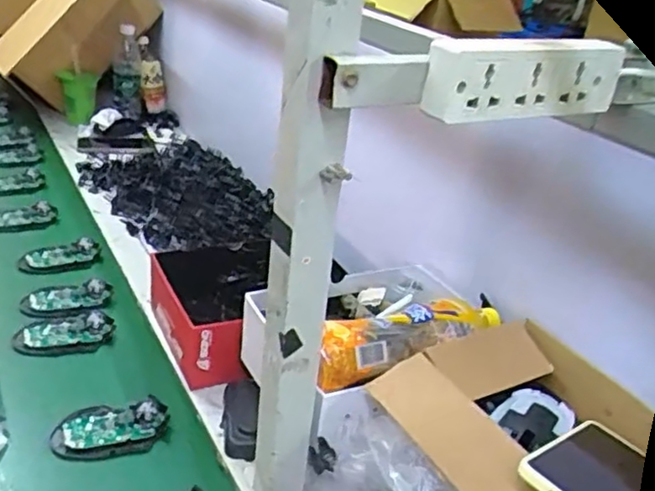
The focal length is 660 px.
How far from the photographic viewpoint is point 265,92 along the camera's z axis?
1158 mm

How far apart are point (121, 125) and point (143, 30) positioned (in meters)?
0.23

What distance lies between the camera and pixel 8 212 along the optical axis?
3.507 ft

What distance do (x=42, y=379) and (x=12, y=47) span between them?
3.705 feet

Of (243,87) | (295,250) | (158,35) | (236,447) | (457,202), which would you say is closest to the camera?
(295,250)

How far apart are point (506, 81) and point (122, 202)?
2.880 feet

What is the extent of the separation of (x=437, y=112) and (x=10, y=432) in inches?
21.32

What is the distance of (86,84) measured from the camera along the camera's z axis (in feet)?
4.78

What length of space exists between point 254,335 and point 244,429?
0.10 metres

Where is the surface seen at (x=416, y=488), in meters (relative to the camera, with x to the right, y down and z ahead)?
(0.065, 0.177, 0.480)

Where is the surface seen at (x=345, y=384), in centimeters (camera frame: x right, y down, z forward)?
(1.6, 12.6, 59.5)

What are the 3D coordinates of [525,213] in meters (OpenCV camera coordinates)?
(0.218, -0.035, 0.722)

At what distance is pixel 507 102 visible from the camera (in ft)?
1.50

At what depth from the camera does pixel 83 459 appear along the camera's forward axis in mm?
660

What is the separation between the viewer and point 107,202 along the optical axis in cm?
117.0

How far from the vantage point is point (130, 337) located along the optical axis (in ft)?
2.77

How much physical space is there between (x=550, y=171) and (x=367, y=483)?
13.61 inches

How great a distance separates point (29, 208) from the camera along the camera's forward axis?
108.7 centimetres

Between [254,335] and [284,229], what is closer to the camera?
[284,229]

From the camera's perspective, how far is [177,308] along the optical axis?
0.78 metres

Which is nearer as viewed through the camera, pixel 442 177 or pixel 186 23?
pixel 442 177

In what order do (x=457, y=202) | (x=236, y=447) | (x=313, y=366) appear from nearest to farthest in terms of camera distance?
(x=313, y=366) → (x=236, y=447) → (x=457, y=202)

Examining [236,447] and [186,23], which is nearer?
[236,447]
